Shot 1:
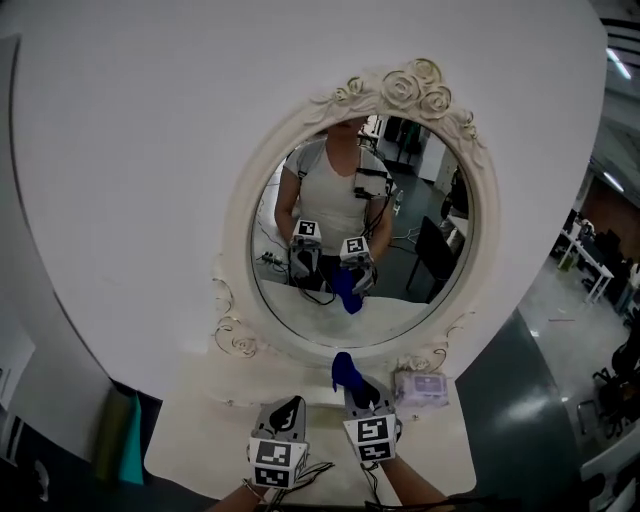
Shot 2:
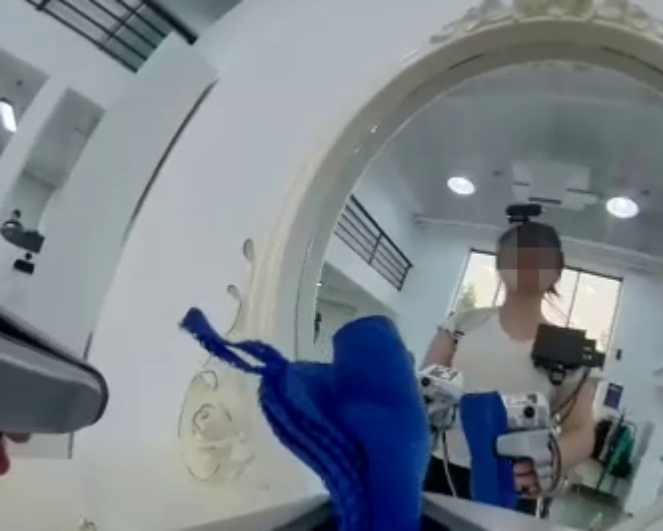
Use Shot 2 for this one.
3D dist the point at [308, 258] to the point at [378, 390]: 0.282 meters
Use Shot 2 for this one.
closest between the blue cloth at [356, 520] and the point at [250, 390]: the blue cloth at [356, 520]
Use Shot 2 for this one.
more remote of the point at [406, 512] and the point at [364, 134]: the point at [364, 134]
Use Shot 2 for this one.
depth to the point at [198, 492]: 0.295 meters
